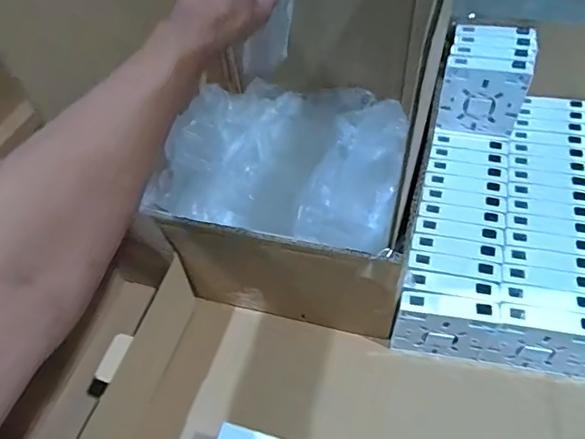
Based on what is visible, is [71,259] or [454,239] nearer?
[71,259]

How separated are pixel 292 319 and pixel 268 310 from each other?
2.9 centimetres

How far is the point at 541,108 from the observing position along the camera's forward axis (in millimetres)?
570

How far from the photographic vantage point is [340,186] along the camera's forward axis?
49.5 centimetres

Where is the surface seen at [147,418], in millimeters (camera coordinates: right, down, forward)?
(-140, 193, 463)

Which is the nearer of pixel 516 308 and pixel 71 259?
pixel 71 259

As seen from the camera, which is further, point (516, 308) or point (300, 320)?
point (300, 320)

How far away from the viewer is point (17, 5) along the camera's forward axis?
34.3 cm

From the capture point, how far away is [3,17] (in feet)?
1.096

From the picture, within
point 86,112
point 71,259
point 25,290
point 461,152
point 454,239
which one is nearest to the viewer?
point 25,290

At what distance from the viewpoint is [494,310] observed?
0.415 m

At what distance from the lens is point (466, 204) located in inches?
19.41

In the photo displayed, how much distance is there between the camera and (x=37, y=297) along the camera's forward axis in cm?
23.2

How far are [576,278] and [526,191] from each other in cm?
10.6

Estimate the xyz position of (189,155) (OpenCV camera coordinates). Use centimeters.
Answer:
(-10.0, -6.2, 45.7)

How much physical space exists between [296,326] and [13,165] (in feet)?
1.082

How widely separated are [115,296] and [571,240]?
0.473 m

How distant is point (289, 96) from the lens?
645 millimetres

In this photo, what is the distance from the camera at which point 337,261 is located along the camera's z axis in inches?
15.56

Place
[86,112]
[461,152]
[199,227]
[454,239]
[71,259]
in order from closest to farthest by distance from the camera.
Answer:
1. [71,259]
2. [86,112]
3. [199,227]
4. [454,239]
5. [461,152]

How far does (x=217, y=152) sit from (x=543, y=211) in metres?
0.338

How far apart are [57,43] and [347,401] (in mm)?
417

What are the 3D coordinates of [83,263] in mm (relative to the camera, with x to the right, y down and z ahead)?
(-116, 24, 264)
